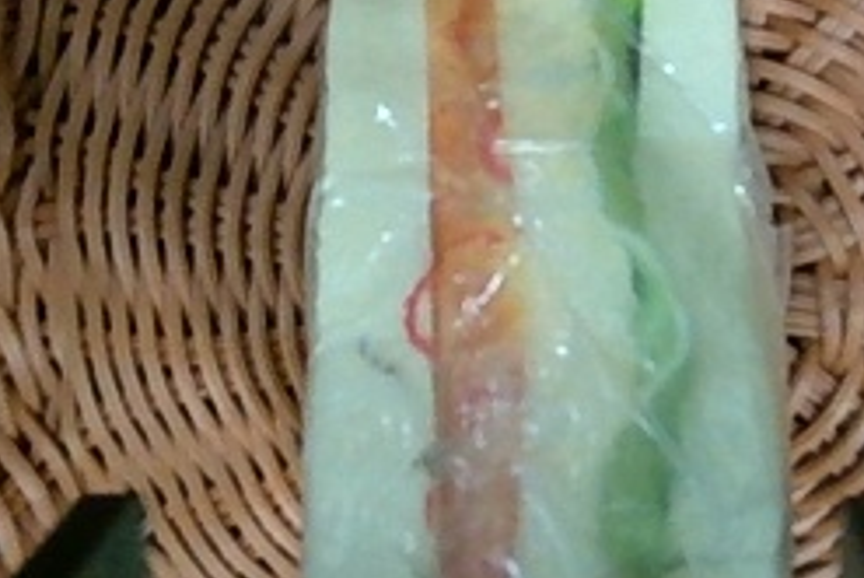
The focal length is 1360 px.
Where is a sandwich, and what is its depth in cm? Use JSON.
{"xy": [543, 537], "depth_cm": 12.9}
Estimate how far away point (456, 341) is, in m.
0.139
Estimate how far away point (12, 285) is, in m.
0.224
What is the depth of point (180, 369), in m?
0.224
